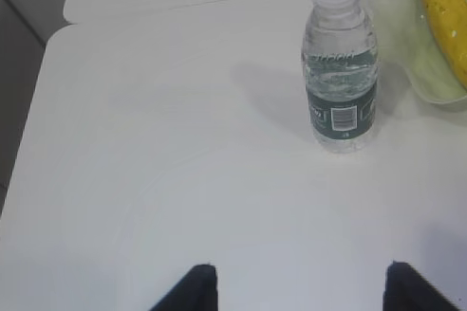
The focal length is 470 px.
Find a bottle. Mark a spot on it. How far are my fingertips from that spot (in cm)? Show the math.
Where the fingertips would meet: at (299, 297), depth ≈ 12.0 cm
Bottle: at (340, 43), depth ≈ 32.5 cm
Ahead = object depth - fingertip depth = 32.5 - 12.0 = 20.5 cm
Right of the fingertips ≈ 3.2 cm
Down from the fingertips ≈ -12.3 cm
Total distance = √(ahead² + right² + down²) = √(20.5² + 3.2² + (-12.3)²) = 24.1 cm
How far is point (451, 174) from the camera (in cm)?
40.1
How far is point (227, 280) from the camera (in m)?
0.38
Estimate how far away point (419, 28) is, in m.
0.48
